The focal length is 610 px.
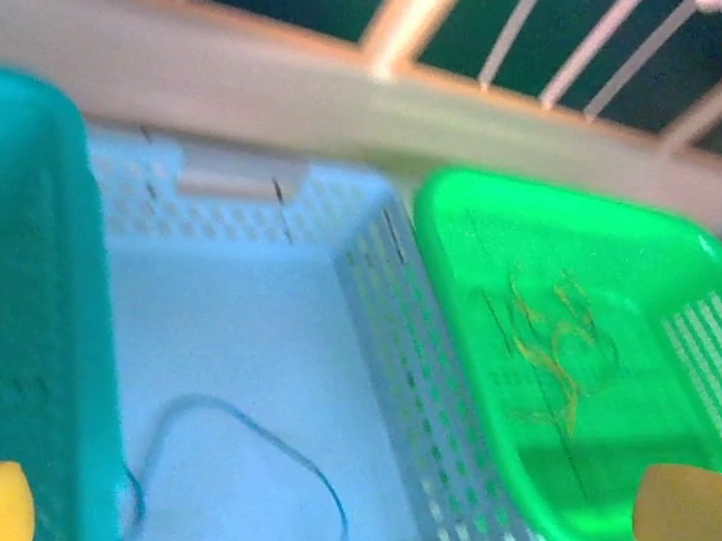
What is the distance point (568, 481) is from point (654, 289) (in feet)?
0.812

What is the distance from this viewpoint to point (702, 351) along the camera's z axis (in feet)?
1.906

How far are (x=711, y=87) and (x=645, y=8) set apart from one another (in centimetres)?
14.9

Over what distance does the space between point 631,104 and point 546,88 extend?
3.94 inches

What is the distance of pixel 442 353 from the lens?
35.7cm

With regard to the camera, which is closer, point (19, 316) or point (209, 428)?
point (19, 316)

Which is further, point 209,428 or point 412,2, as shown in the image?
point 412,2

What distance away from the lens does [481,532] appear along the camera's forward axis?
1.077 feet

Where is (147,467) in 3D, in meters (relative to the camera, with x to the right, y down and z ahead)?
(-0.110, 0.101, 0.306)

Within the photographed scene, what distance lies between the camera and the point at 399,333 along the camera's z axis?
391mm

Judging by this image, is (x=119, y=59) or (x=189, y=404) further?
(x=119, y=59)

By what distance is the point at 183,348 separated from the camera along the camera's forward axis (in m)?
0.354

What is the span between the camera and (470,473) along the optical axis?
0.337m

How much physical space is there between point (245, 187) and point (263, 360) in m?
0.107

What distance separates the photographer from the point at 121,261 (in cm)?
36.5

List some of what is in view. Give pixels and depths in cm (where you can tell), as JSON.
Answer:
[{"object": "yellowish cable", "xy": [557, 368]}, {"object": "green basket", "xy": [673, 271], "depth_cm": 59.4}]

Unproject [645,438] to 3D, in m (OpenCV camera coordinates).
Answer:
(0.236, 0.140, 0.520)

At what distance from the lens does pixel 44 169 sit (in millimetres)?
273
